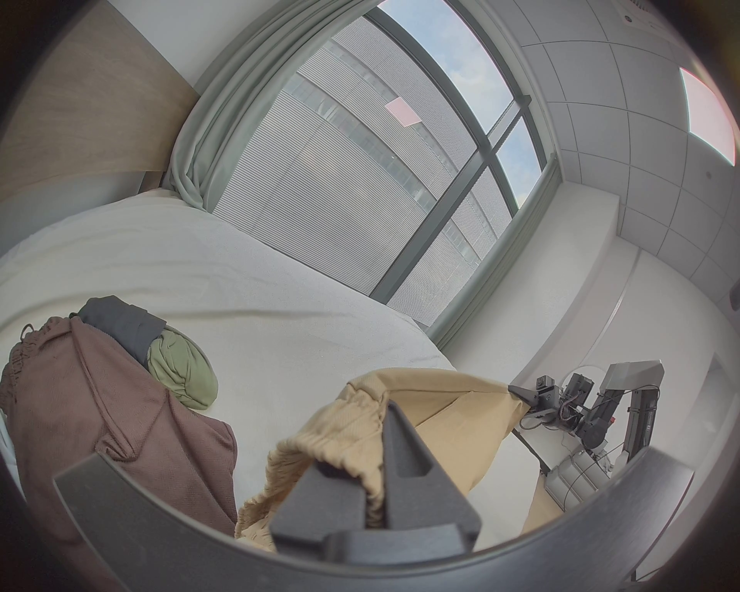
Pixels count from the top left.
What is the direct line distance between point (393,193) and point (282,357) in centimetres?
126.4 cm
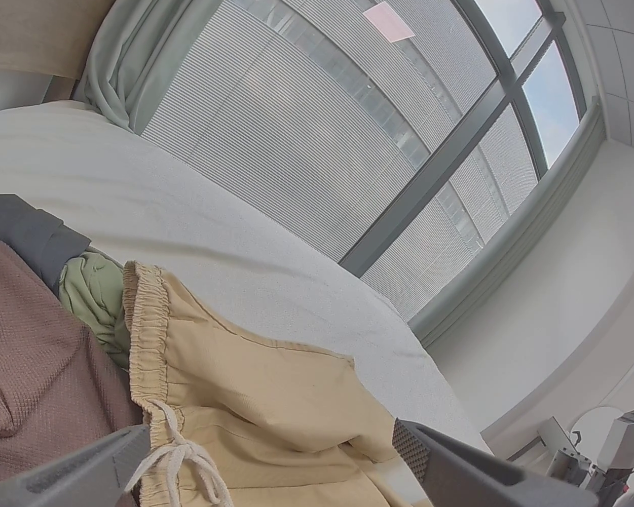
What is the direct line distance between point (276,493) and point (328,461) in centimetres?
6.6 cm
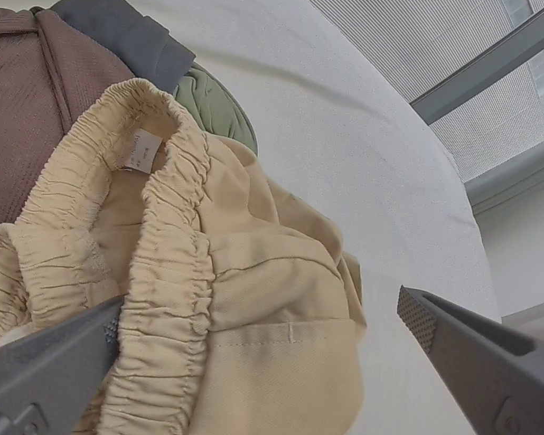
What is the direct line distance between point (338,5) and point (307,316) in centimetres?
125.2 cm
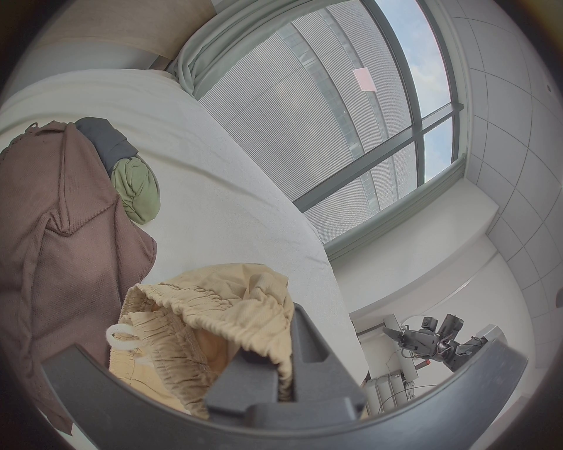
What is the direct line distance between point (160,162) and point (200,191) in centimetres?
13.5 cm
